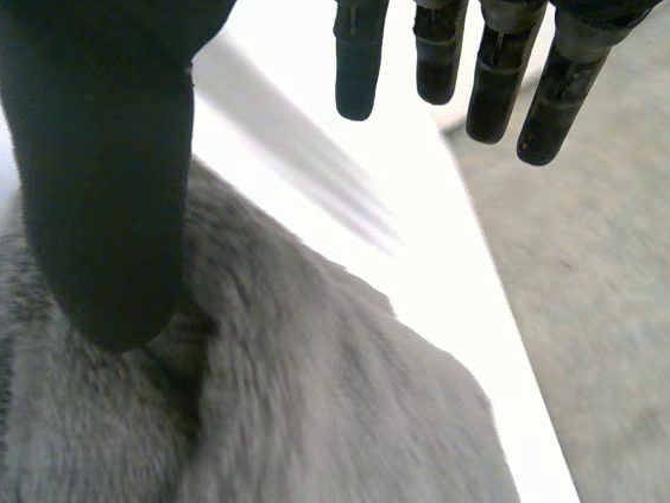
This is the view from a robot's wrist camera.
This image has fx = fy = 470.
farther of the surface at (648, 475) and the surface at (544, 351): the surface at (544, 351)
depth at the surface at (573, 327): 64.6 centimeters
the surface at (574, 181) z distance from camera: 72.9 centimeters
